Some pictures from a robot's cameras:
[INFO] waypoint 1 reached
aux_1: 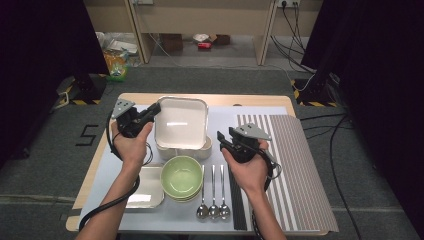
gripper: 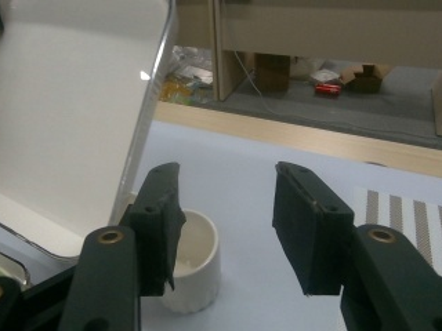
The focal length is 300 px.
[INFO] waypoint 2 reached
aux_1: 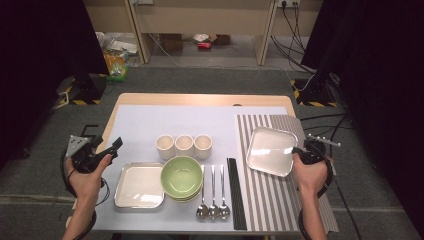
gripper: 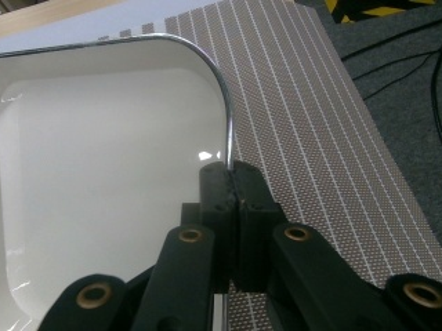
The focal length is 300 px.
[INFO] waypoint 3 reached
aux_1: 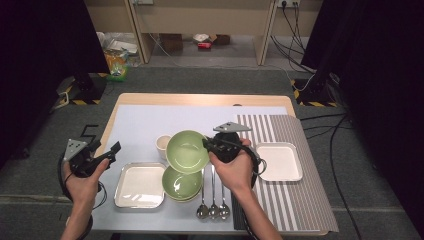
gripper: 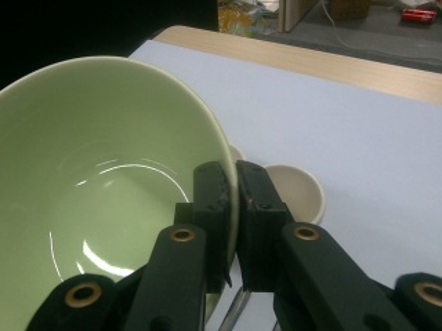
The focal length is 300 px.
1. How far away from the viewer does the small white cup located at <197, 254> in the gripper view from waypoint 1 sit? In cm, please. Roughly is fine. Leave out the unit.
27
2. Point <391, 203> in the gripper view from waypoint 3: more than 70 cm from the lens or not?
No.
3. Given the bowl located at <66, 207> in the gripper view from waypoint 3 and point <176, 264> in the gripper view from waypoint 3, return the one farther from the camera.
bowl located at <66, 207> in the gripper view from waypoint 3
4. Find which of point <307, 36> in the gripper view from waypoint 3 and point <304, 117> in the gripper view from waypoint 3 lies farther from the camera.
point <307, 36> in the gripper view from waypoint 3
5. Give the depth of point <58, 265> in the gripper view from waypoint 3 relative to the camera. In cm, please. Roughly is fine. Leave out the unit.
15
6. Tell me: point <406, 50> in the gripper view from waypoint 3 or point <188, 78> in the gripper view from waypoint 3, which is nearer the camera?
point <188, 78> in the gripper view from waypoint 3
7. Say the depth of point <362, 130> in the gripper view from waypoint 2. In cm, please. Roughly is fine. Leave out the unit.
22
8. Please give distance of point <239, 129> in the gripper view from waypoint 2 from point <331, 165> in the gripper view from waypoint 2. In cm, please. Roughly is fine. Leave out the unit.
6
